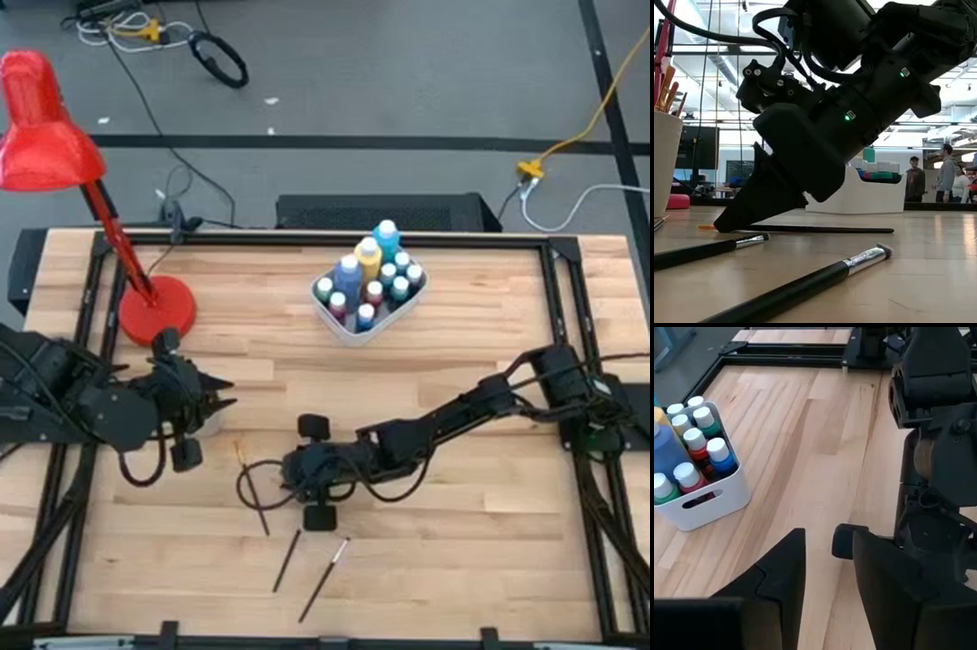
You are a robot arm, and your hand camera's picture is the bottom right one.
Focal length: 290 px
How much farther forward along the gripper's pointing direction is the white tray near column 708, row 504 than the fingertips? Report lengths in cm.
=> 28.7 cm.
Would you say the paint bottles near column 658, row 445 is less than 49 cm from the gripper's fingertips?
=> Yes.
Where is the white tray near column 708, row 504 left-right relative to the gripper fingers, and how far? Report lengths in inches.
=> 5.8 in to the left.
